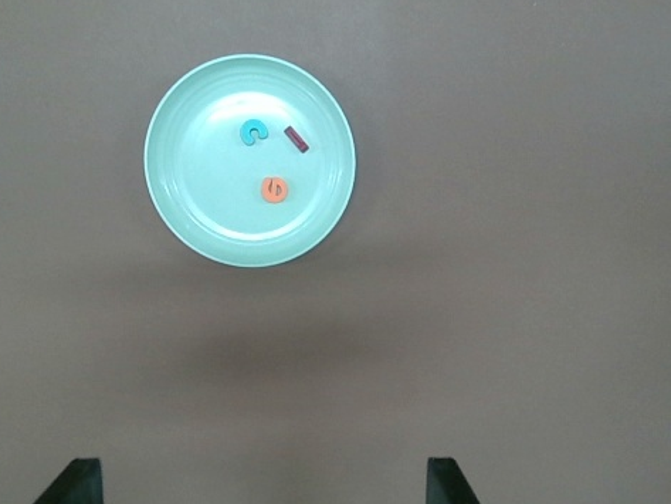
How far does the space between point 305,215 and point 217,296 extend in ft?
0.41

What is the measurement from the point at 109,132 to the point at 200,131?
8.8cm

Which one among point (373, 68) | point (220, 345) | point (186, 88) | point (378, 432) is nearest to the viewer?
point (186, 88)

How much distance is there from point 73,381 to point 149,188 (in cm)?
23.0

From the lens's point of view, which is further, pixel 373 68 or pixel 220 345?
pixel 220 345

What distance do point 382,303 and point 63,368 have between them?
0.34 meters

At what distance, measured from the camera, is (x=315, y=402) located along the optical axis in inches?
23.49

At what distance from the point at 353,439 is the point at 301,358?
0.374 feet

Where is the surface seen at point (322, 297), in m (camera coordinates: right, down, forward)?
(-0.014, 0.047, 0.573)

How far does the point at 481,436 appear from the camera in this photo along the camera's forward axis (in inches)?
24.71

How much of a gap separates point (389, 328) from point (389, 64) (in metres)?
0.27

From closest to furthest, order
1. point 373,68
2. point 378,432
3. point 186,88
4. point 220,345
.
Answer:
point 186,88, point 373,68, point 220,345, point 378,432

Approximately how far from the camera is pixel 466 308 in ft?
1.94

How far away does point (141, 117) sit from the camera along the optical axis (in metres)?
0.52

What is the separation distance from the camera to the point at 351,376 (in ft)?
1.95

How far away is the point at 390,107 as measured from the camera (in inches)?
21.29

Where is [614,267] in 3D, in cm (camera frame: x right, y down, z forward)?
(29.7, 1.7, 60.1)

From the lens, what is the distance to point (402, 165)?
55.4 centimetres

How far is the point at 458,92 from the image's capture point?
0.55m

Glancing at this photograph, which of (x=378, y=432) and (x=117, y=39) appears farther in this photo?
(x=378, y=432)

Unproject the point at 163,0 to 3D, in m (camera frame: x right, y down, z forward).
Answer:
(-0.158, -0.231, 0.497)

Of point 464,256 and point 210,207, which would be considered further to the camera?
point 464,256

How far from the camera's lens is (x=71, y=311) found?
0.55 metres
